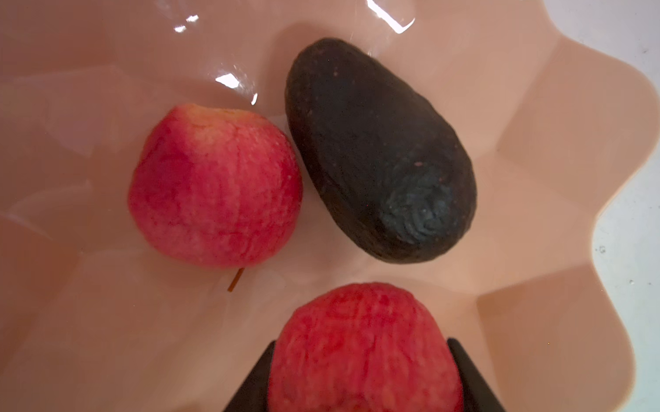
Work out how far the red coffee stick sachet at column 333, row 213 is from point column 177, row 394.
Not in view.
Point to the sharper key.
Not in the image.
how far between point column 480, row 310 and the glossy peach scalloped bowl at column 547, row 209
About 5.3 centimeters.
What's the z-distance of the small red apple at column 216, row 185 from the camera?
About 9.1 centimeters.
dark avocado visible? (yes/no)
Yes.
